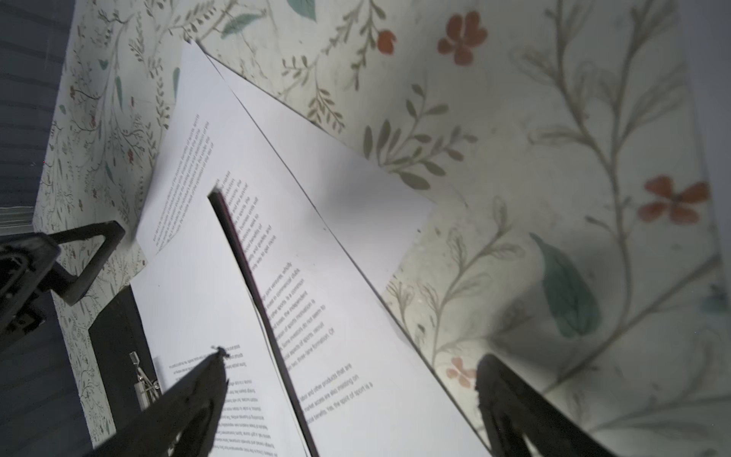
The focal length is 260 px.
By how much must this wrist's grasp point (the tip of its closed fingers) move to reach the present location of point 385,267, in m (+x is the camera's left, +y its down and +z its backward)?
(-0.017, -0.031, -0.028)

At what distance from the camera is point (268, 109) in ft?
0.494

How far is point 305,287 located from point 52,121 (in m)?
0.613

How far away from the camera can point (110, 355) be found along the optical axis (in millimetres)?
382

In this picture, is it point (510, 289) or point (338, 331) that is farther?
point (338, 331)

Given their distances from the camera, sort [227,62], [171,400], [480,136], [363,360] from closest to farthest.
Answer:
[171,400]
[480,136]
[363,360]
[227,62]

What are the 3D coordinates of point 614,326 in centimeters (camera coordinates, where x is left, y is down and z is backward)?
(-8.3, 3.1, -8.1)

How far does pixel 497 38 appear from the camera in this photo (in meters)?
0.088

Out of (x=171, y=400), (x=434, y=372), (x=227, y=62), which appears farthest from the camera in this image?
(x=227, y=62)

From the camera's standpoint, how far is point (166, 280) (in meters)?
0.246

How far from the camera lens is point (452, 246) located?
4.14 inches

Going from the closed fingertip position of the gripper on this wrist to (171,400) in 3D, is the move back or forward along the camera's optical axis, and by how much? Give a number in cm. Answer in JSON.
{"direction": "back", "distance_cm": 2.5}

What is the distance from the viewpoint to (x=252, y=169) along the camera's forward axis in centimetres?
16.4

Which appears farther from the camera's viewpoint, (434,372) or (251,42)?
(251,42)

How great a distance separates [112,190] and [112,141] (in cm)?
5.6

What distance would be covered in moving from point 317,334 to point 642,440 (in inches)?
5.23

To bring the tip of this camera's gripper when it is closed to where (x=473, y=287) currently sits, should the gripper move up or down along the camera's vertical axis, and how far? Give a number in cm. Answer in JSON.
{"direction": "up", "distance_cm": 2.6}

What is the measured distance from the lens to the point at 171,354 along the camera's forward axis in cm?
26.3

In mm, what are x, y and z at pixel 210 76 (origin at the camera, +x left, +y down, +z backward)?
(97, -94, -176)

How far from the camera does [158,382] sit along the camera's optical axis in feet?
0.936

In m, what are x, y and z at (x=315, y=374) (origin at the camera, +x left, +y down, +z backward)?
(0.023, 0.086, -0.157)

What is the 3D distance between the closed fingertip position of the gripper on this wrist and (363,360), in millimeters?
46

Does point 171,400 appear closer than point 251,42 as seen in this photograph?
Yes

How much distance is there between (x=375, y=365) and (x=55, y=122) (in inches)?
23.00

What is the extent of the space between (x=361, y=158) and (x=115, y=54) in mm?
302

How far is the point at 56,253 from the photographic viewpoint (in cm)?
15.6
